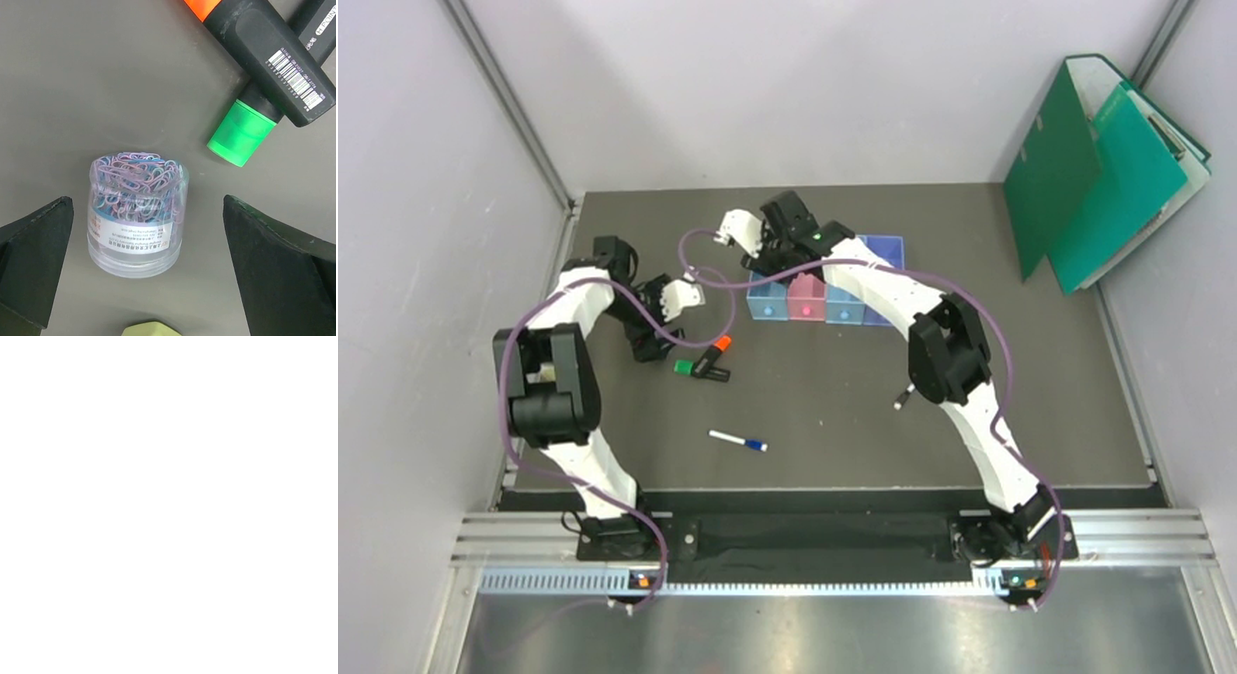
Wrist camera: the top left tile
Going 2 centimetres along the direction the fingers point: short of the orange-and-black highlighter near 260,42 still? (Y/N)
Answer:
Y
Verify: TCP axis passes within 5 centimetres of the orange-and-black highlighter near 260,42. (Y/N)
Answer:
N
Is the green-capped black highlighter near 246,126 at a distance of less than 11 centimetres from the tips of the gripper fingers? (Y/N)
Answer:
Y
